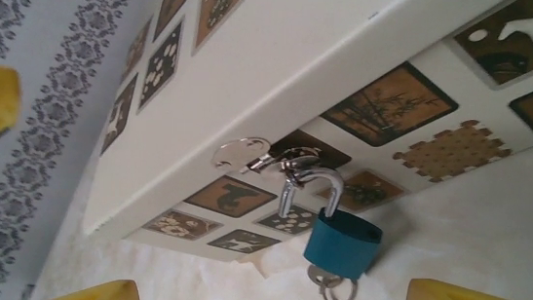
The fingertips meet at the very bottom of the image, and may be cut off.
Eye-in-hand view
Robot, how far are your fingertips from the key at (325, 281)? Measure in cm. 7.6
From the tips of the fingers, how far is it to the metal hasp at (252, 153)? Measure in cm. 4.4
How much space is there between your fingertips and the cream box at (349, 4)? Measure in cm. 7.1
how much distance between gripper fingers and the small blue padlock at (343, 243)
Measure in cm. 5.1
